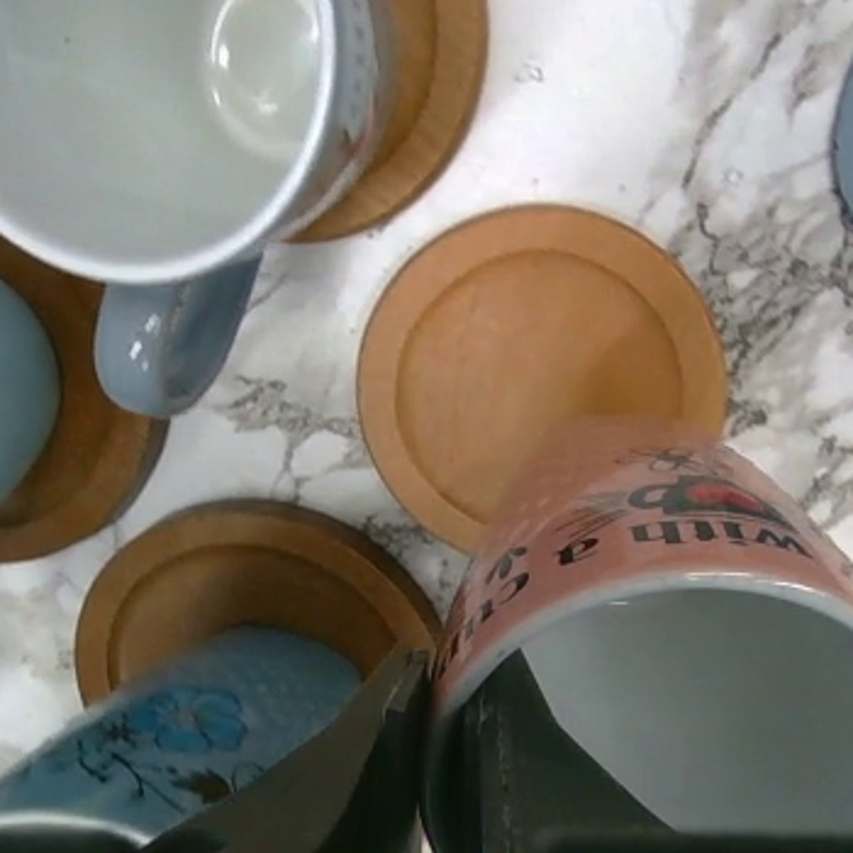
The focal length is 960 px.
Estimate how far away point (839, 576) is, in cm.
12.0
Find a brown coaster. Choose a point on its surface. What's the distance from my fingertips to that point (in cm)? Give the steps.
Where the fingertips would meet: pixel (452, 662), depth ≈ 14.9 cm
Brown coaster: pixel (542, 318), depth ≈ 22.7 cm
Ahead = object depth - fingertip depth = 22.7 - 14.9 = 7.8 cm
Right of the fingertips ≈ 1.7 cm
Down from the fingertips ≈ -7.2 cm
Distance = sqrt(ahead^2 + right^2 + down^2) = sqrt(7.8^2 + 1.7^2 + (-7.2)^2) = 10.8 cm
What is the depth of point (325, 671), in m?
0.246
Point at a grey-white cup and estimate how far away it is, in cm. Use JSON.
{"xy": [145, 115], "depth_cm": 18.5}
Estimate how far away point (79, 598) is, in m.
0.279
